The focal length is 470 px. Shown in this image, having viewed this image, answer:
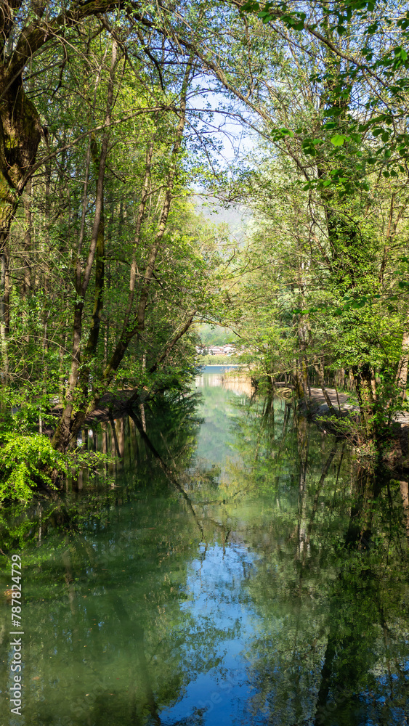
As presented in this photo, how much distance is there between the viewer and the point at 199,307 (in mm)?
14109

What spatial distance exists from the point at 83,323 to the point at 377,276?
8165 mm

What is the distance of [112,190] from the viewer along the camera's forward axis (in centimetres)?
1523

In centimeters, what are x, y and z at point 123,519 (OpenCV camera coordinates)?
(-176, 338, 1007)

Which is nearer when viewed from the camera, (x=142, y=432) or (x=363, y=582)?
(x=363, y=582)

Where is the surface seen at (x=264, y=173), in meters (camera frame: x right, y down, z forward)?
(2.06, -6.53, 16.08)

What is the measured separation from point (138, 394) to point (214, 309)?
42.0ft

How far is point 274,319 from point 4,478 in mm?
16156

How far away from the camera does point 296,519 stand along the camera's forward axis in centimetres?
1037

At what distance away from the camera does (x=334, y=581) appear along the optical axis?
293 inches

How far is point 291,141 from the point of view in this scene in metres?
7.67

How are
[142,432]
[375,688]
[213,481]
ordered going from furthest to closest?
[142,432] > [213,481] > [375,688]

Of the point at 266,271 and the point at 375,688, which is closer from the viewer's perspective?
the point at 375,688

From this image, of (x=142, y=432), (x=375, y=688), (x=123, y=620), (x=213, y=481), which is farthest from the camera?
(x=142, y=432)

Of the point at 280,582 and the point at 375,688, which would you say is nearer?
the point at 375,688

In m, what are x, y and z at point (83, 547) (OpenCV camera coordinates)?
(-2.25, 3.41, 8.63)

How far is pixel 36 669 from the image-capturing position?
5.21 metres

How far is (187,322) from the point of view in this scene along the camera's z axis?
16594 mm

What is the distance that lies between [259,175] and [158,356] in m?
12.2

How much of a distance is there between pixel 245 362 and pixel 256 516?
79.2 feet

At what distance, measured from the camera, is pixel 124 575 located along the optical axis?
757 centimetres

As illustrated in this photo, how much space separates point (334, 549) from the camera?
877 cm

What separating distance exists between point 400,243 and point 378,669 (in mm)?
8844
